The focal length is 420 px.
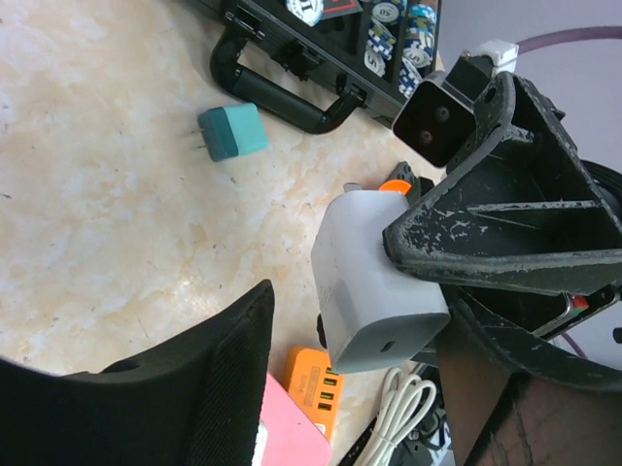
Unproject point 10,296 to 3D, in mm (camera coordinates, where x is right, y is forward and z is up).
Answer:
(-188, 283, -40)

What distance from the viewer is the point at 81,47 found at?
0.313 metres

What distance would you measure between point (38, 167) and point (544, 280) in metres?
0.310

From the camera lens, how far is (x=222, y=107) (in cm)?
34.6

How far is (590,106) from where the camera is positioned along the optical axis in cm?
52.0

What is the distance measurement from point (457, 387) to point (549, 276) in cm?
4.5

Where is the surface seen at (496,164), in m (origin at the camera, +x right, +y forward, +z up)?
(0.069, 0.150, 0.026)

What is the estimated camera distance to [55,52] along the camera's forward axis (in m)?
0.304

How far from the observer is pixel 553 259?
4.56 inches

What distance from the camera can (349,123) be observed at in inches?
18.27

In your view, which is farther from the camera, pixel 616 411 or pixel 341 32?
pixel 341 32

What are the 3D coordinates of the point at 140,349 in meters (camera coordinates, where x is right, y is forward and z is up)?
(-0.126, 0.327, -0.087)

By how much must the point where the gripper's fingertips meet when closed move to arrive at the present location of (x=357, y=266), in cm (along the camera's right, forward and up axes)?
(-0.3, -3.5, 1.0)

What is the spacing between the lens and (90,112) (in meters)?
0.315

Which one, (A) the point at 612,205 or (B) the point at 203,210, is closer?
(A) the point at 612,205

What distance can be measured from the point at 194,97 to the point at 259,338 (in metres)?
0.291

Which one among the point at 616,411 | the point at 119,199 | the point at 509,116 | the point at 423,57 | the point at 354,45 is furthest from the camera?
the point at 423,57

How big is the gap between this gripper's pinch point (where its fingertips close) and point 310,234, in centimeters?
27.9

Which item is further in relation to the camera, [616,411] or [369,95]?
[369,95]

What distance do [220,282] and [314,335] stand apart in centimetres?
11.5

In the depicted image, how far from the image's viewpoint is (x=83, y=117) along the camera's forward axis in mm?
312

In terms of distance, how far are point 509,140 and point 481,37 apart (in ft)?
1.708

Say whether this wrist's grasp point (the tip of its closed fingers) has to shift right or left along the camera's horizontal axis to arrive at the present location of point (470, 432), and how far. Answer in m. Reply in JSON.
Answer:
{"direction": "right", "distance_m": 0.021}

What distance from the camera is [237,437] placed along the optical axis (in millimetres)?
100

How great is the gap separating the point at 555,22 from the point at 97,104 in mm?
528

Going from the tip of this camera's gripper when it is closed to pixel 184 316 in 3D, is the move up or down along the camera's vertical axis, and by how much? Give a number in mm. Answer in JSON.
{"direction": "down", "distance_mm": 47}

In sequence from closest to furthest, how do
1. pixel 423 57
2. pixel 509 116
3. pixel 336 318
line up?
pixel 336 318, pixel 509 116, pixel 423 57
